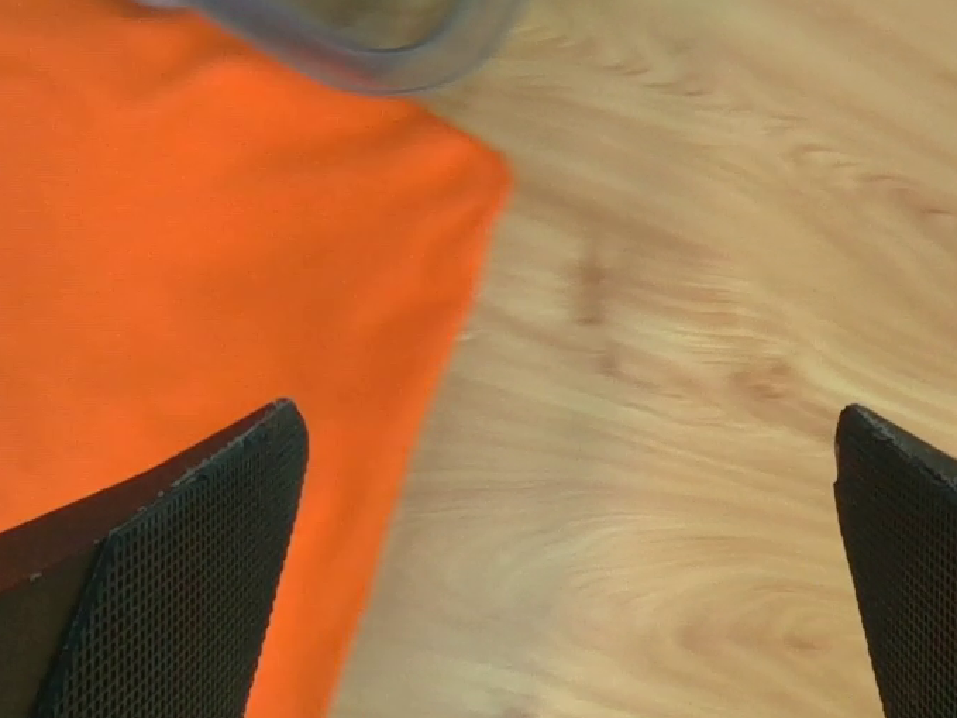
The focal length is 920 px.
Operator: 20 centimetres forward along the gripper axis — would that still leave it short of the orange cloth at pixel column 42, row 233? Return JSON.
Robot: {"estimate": false}
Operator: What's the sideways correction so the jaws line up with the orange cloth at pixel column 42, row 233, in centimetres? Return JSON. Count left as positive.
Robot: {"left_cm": 16.2}
